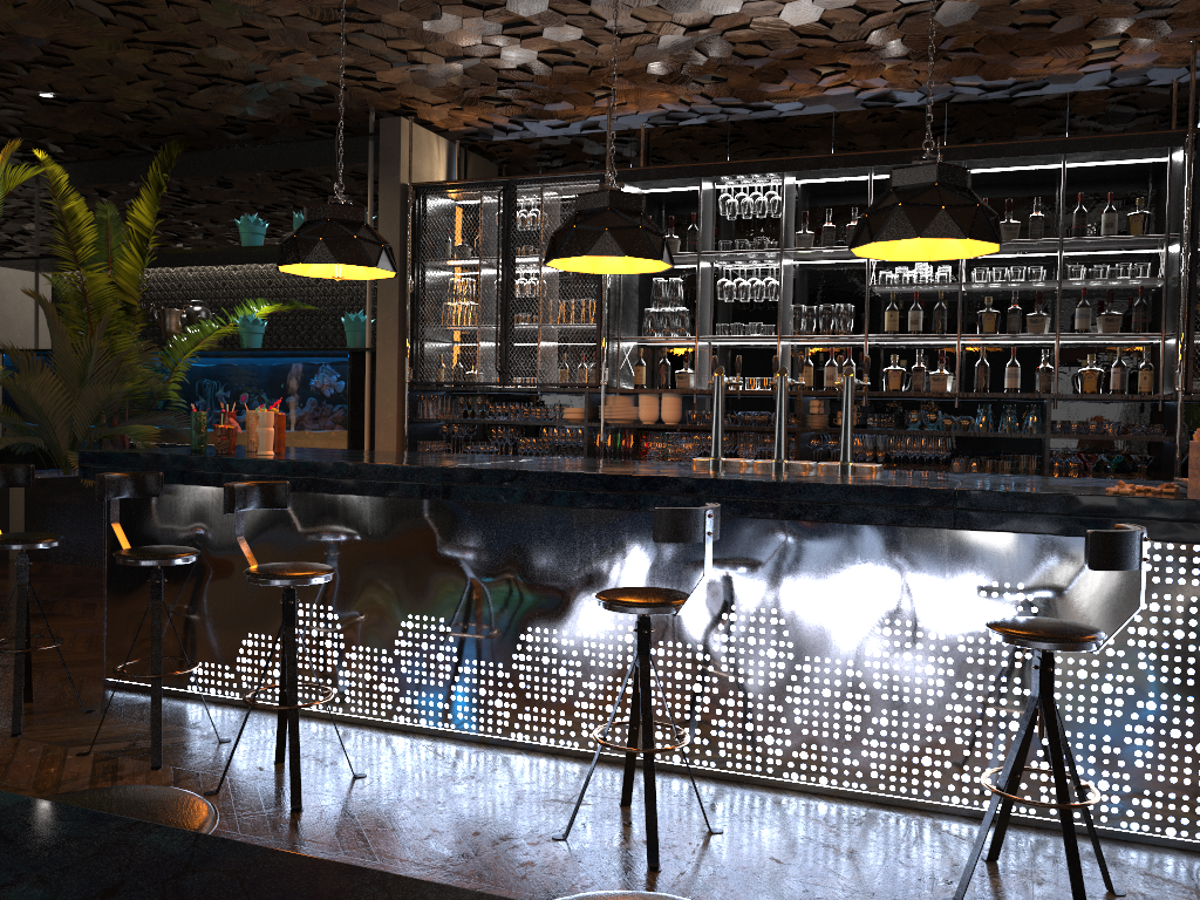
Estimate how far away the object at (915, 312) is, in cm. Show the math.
Edges: (915, 291), (915, 334)
True size ≈ 28.0 cm
Apparent size = 334 - 291 = 43 px
Focal length ≈ 1040 px
Depth = focal length * true size / apparent size = 1040 * 28.0 / 43 = 677.2 cm
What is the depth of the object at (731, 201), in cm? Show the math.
Edges: (728, 187), (734, 220)
True size ≈ 23.2 cm
Apparent size = sqrt((734 - 728)^2 + (220 - 187)^2) = 34 px
Depth = focal length * true size / apparent size = 1040 * 23.2 / 34 = 709.6 cm
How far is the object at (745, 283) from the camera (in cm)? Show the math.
Edges: (744, 268), (744, 302)
True size ≈ 23.2 cm
Apparent size = 302 - 268 = 34 px
Depth = focal length * true size / apparent size = 1040 * 23.2 / 34 = 709.6 cm
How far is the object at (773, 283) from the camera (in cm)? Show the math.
Edges: (771, 264), (774, 301)
True size ≈ 25.5 cm
Apparent size = sqrt((774 - 771)^2 + (301 - 264)^2) = 37 px
Depth = focal length * true size / apparent size = 1040 * 25.5 / 37 = 716.8 cm
